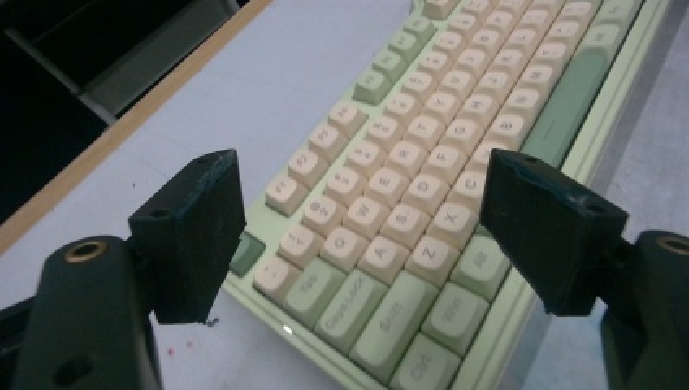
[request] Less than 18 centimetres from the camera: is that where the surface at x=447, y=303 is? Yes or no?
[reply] Yes
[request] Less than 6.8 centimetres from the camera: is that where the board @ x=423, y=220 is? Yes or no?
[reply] No
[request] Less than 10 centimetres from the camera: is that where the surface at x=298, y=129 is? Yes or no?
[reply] No
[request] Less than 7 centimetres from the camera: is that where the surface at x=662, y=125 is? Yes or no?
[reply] No
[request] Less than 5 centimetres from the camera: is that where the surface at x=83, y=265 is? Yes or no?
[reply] No
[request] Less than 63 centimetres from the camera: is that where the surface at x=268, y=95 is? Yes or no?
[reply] Yes
